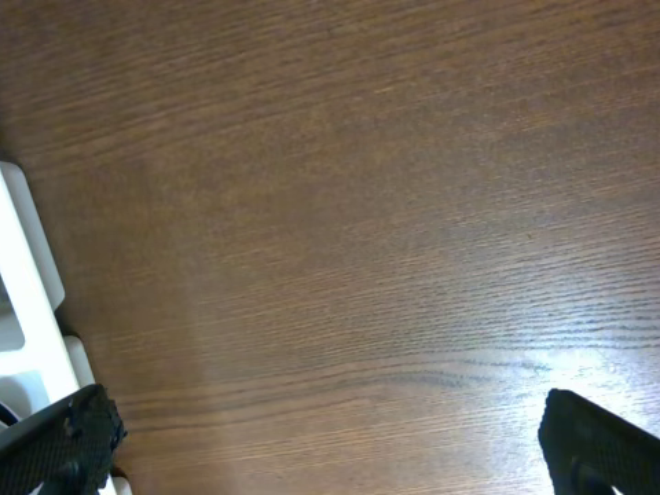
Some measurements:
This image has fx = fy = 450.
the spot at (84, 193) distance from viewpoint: 9.6 inches
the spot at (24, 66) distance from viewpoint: 8.9 inches
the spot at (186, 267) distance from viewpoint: 9.9 inches
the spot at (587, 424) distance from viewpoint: 3.1 inches
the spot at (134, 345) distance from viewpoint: 10.5 inches
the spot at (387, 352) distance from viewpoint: 10.1 inches
